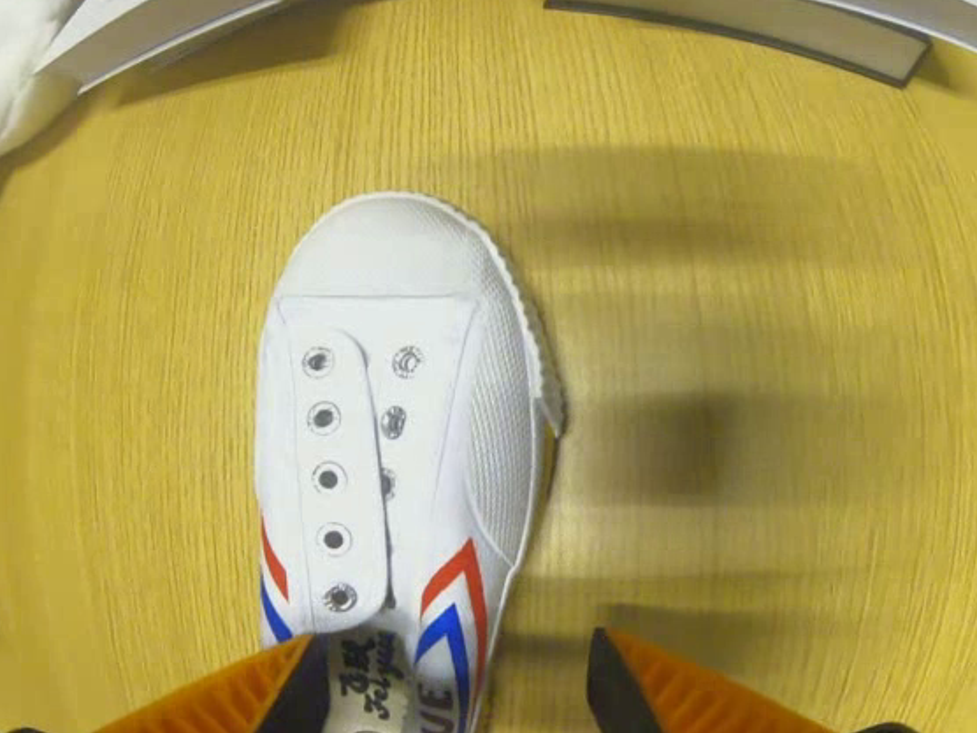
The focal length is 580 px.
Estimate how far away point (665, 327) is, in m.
0.183
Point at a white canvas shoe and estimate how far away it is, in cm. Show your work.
Pixel: (408, 384)
Edges: (260, 533), (529, 533)
Apparent size = 529 - 260 = 269 px
True size ~ 7.5 cm
Depth = focal length * true size / apparent size = 580 * 7.5 / 269 = 16.2 cm
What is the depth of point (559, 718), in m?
0.181
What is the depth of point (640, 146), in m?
0.189
